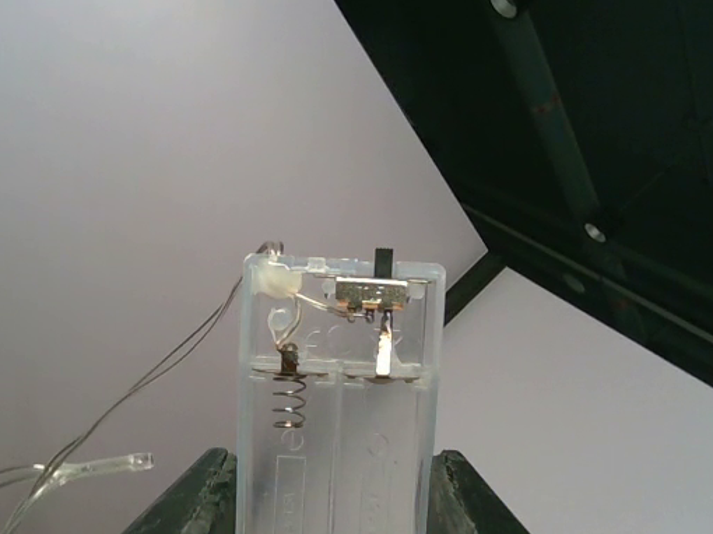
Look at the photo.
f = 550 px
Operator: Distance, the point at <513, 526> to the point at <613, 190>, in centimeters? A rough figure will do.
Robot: About 344 centimeters
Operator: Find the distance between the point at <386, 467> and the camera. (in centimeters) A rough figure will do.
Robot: About 9 centimeters
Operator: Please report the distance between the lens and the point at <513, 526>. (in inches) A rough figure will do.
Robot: About 3 inches
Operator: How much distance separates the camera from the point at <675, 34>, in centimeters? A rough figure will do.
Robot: About 248 centimeters
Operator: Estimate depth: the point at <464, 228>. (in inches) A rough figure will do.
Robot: About 35 inches
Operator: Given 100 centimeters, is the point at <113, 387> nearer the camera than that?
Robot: Yep
